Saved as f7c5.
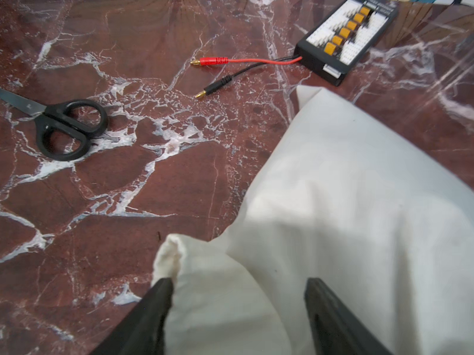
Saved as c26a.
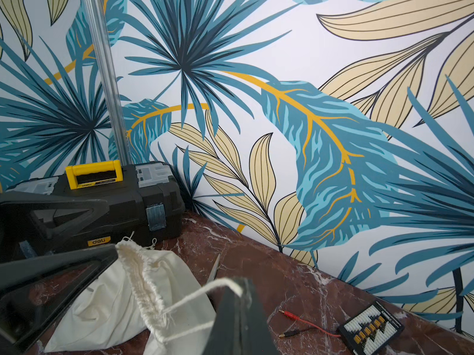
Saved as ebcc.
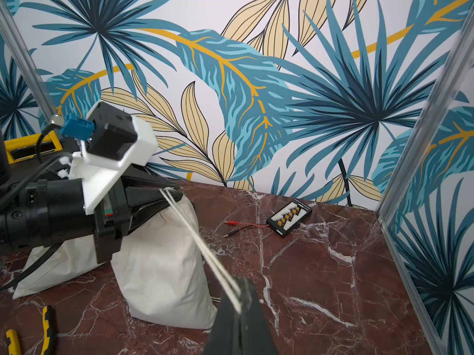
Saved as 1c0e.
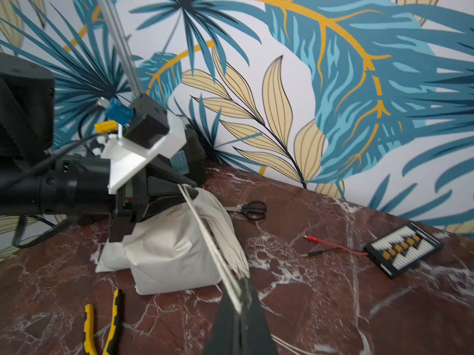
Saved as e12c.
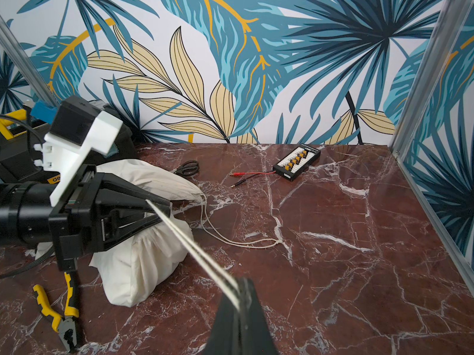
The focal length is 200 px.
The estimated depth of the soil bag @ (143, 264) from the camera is 31.6 cm.
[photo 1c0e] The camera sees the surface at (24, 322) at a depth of 41.3 cm.
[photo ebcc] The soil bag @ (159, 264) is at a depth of 29.1 cm.
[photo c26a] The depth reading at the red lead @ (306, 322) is 46.9 cm.
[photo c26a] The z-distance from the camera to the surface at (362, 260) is 53.6 cm.
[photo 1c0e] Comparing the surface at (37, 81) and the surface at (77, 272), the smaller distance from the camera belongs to the surface at (37, 81).
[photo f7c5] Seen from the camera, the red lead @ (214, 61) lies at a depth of 24.2 cm.
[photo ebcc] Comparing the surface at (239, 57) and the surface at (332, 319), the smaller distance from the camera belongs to the surface at (332, 319).
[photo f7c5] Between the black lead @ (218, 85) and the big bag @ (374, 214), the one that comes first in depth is the big bag.
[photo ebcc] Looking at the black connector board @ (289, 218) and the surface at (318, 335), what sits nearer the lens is the surface at (318, 335).
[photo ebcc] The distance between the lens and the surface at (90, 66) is 64.4 cm.
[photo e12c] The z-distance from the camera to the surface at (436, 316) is 30.4 cm.
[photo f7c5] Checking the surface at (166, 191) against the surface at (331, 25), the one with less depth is the surface at (166, 191).
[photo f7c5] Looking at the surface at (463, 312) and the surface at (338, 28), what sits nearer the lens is the surface at (463, 312).
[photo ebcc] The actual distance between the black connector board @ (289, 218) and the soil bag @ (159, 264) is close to 41.5 cm.
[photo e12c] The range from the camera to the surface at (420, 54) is 48.4 cm.
